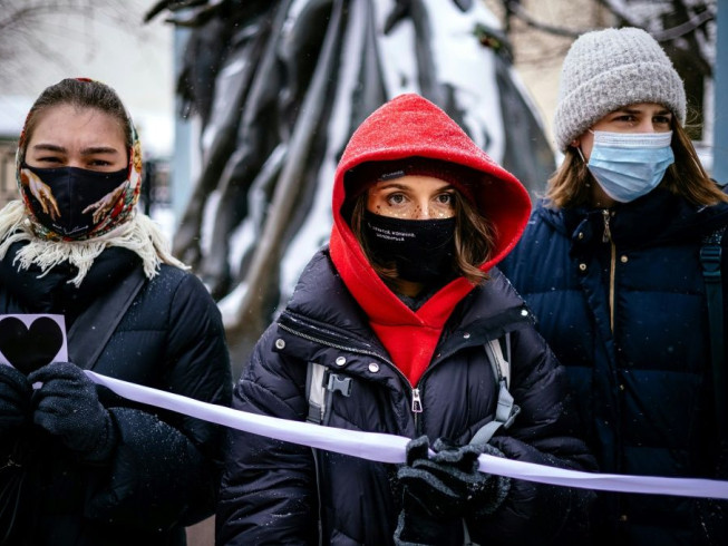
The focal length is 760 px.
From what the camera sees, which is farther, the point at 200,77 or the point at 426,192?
the point at 200,77

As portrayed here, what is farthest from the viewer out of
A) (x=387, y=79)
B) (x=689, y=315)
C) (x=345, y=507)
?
(x=387, y=79)

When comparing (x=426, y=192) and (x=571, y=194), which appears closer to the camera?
(x=426, y=192)

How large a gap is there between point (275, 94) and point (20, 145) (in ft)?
8.63

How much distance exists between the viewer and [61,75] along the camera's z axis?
500cm

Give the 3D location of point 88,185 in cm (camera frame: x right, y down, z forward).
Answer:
(-88, -28, 245)

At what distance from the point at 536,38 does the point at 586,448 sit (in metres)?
2.98

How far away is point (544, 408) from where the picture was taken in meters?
2.15

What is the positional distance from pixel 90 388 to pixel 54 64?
3501 millimetres

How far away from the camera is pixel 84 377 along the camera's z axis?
7.18 feet

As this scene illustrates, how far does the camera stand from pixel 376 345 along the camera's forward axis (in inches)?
84.0

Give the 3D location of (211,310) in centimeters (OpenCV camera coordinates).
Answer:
(-51, 12, 255)

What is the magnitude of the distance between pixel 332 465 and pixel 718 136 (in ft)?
9.93

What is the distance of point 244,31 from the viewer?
500 centimetres

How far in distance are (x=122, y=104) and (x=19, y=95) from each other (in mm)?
2722

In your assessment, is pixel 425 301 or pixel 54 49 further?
pixel 54 49

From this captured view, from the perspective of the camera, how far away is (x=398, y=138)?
2272 mm

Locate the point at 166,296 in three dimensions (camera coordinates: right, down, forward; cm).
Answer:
(-64, 8, 248)

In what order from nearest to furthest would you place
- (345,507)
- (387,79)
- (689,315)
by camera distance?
(345,507) → (689,315) → (387,79)

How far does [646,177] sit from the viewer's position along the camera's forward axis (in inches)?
101

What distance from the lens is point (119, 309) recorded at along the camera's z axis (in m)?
2.42

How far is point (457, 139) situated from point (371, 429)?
912mm

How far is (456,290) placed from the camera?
87.7 inches
